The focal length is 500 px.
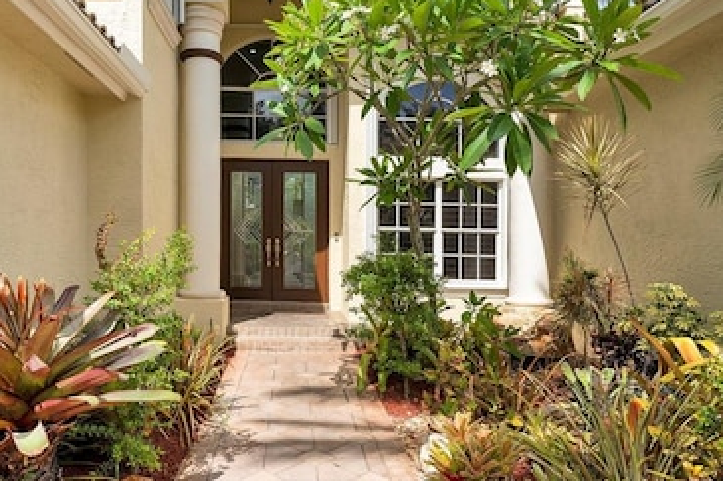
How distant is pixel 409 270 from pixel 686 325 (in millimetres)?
2772

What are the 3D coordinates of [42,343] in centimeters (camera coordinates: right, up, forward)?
(-172, -55, 248)

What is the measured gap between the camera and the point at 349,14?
180 inches

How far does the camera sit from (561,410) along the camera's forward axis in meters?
4.07

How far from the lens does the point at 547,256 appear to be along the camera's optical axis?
9249mm

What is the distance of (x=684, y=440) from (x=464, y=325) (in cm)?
287

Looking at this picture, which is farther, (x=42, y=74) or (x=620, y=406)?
(x=42, y=74)

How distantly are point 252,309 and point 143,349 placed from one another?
21.0 ft

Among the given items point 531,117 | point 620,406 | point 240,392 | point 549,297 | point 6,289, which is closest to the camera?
point 6,289

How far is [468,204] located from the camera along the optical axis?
29.4 ft

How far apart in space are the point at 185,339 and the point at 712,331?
5301mm

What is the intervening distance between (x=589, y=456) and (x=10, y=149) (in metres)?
4.96

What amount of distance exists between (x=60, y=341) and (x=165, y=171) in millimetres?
4415

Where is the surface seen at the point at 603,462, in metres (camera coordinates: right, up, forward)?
(1.40, -1.32, 3.23)

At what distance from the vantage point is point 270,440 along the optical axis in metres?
4.38

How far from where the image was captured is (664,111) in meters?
7.02

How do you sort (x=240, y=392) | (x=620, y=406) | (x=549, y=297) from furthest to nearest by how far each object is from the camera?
(x=549, y=297) > (x=240, y=392) > (x=620, y=406)

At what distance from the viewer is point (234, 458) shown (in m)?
4.04

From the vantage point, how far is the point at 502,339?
574 centimetres

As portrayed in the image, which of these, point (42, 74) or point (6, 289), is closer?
point (6, 289)

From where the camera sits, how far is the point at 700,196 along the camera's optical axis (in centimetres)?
644

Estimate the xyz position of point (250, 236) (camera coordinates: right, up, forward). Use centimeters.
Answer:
(-223, 8, 954)

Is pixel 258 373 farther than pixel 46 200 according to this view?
Yes
